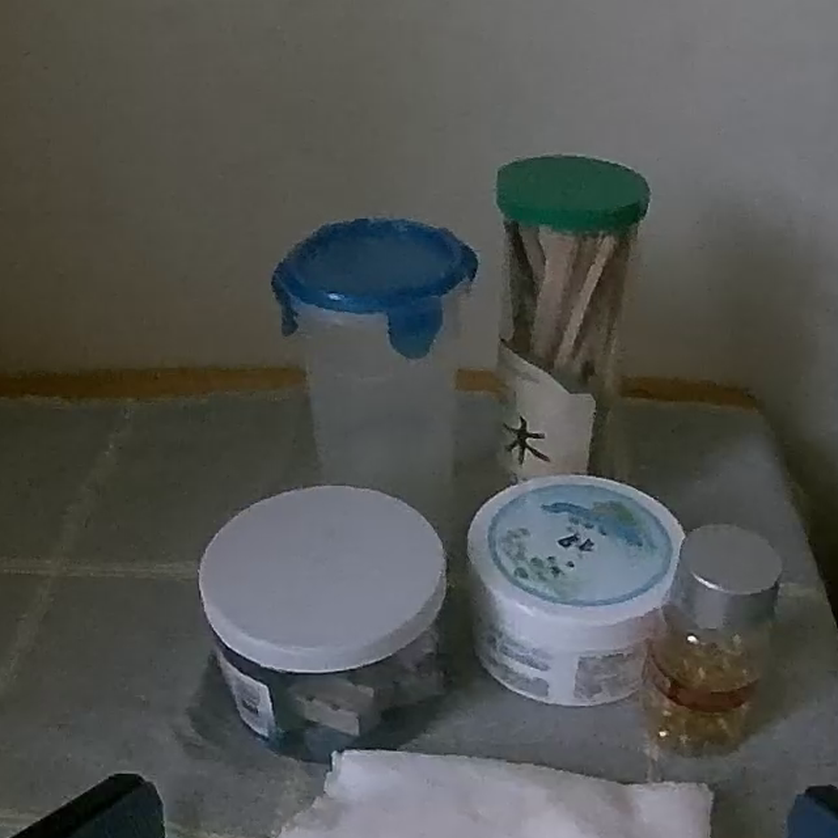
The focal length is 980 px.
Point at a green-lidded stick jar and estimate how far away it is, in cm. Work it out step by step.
Position in the image: (566, 320)
Edges: (572, 156), (572, 474)
Apparent size = 474 - 156 = 318 px
Actual size ≈ 14.9 cm
Depth = focal length × actual size / apparent size = 980 × 14.9 / 318 = 45.9 cm
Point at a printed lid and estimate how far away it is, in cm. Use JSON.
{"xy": [579, 588], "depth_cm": 39.4}
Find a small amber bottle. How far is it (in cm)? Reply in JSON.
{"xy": [716, 640], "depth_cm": 36.0}
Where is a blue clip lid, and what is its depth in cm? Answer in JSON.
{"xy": [377, 266], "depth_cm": 37.7}
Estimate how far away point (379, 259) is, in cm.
38.0
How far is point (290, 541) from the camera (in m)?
0.391
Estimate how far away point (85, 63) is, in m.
0.476
